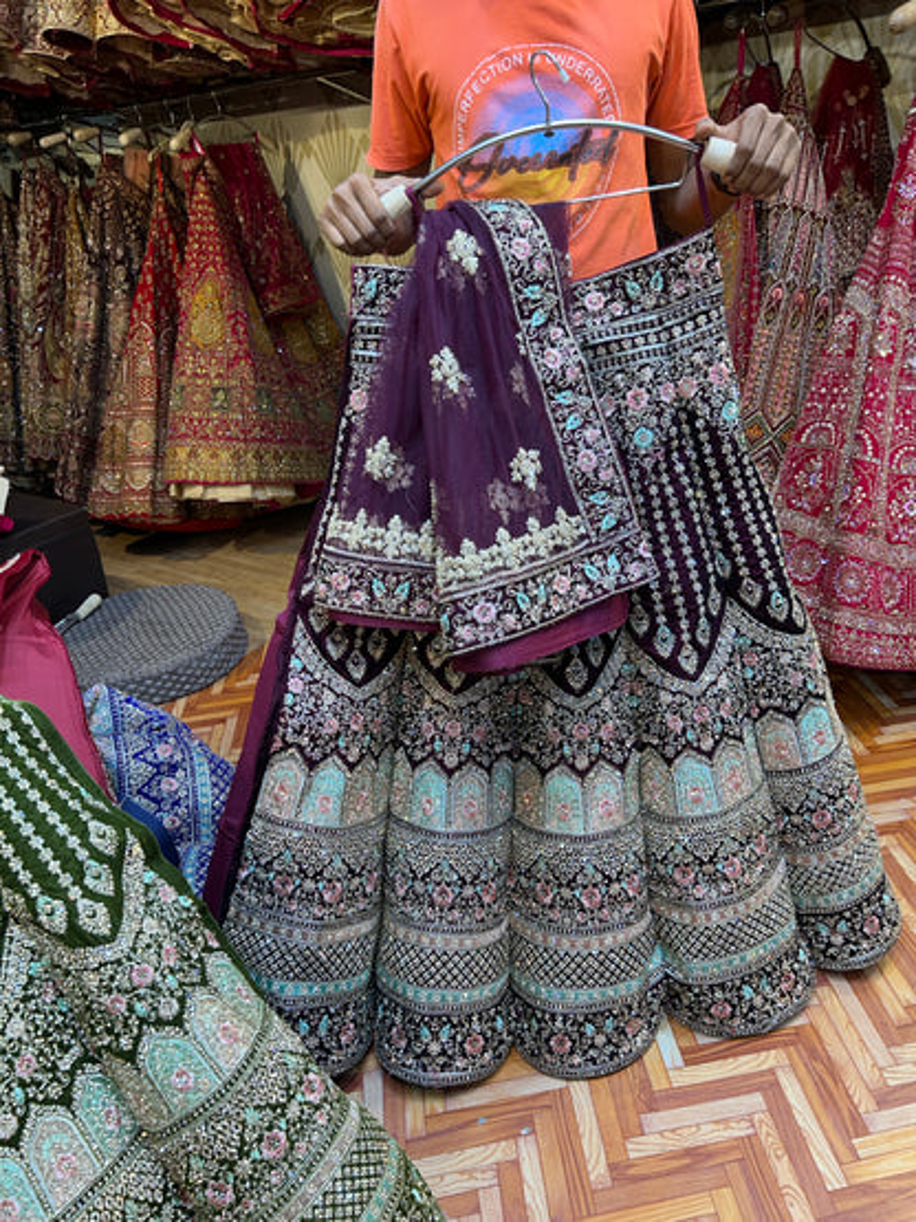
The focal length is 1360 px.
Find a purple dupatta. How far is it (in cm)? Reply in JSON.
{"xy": [478, 452], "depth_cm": 160.3}
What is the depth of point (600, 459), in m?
1.63
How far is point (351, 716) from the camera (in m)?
1.77
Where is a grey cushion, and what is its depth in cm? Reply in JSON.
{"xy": [159, 641], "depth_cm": 305.4}
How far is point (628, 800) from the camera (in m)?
1.81
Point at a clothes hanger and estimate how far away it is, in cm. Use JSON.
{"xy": [549, 128], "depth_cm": 160.6}
